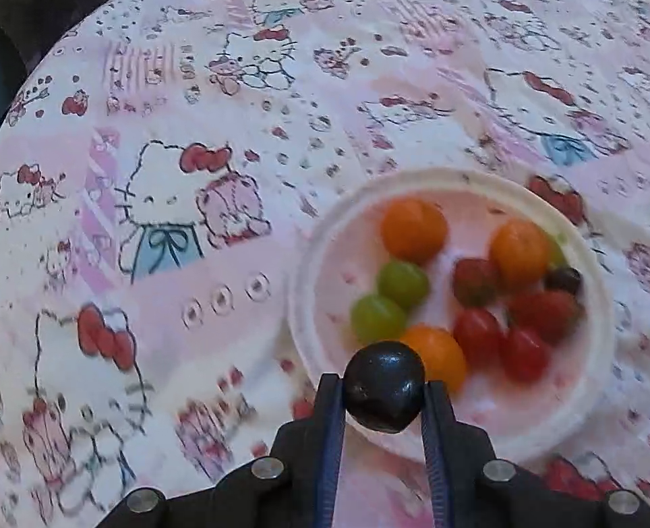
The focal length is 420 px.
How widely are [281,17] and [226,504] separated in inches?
20.08

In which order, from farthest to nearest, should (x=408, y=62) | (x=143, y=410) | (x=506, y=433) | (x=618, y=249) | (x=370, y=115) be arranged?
(x=408, y=62), (x=370, y=115), (x=618, y=249), (x=143, y=410), (x=506, y=433)

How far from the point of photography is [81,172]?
0.937 ft

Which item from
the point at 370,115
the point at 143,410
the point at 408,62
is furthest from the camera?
the point at 408,62

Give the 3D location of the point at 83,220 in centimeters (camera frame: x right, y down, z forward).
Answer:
(-17.5, -3.3, 26.2)

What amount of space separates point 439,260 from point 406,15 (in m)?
0.34

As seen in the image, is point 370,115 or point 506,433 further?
point 370,115

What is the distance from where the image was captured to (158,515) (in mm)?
65

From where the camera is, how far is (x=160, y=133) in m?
0.32

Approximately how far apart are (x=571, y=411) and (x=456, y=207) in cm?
15.7

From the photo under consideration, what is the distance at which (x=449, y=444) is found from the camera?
0.08m

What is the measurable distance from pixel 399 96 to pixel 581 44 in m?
0.28

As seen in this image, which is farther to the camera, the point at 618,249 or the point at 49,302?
the point at 618,249

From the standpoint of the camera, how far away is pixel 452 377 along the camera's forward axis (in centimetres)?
19.2

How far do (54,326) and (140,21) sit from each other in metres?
0.41

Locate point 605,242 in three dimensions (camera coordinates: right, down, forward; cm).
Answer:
(20.2, -1.8, 25.2)

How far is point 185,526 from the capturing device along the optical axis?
66 mm

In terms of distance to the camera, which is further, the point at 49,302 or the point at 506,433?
the point at 49,302

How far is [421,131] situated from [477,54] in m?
0.15

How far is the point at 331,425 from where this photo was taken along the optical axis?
0.10m

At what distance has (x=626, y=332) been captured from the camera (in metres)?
0.21

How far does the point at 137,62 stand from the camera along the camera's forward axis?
14.83 inches

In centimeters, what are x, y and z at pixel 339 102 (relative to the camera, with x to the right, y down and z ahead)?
(1.0, -14.1, 34.4)
